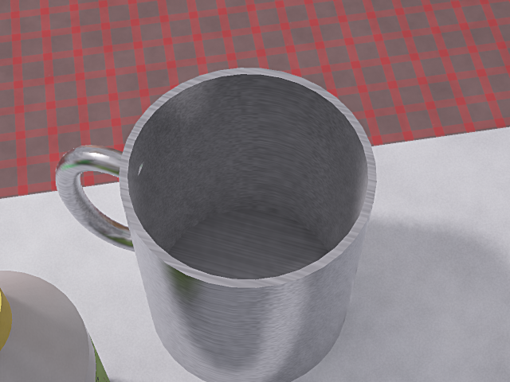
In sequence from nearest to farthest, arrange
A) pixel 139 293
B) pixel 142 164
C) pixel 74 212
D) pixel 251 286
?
pixel 251 286
pixel 142 164
pixel 74 212
pixel 139 293

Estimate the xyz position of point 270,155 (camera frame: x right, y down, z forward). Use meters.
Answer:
(0.007, -0.015, 0.382)

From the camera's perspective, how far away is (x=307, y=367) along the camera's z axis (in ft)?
1.257

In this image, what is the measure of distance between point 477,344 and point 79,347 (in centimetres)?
19.3

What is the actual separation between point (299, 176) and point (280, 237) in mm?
43

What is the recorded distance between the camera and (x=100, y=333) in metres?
0.399

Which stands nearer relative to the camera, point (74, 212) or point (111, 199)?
point (74, 212)

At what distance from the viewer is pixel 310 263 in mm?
412

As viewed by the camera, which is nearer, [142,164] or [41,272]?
[142,164]

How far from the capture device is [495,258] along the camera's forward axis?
16.46 inches

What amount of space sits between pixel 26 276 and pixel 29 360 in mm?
39

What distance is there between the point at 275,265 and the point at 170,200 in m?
0.062

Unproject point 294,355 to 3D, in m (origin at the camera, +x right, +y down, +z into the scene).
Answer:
(0.016, 0.067, 0.358)

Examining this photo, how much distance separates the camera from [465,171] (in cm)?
44.2

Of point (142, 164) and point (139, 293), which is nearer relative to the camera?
point (142, 164)

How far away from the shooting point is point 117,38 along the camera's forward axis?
1.589 metres

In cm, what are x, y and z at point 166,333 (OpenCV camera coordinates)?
(-3.7, 6.0, 37.0)

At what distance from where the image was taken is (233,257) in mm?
413

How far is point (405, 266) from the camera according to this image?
0.416 m

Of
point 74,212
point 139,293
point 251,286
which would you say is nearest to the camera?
point 251,286

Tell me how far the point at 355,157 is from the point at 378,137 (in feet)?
3.836

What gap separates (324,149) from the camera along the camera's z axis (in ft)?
1.167

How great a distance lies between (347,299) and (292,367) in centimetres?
3.8
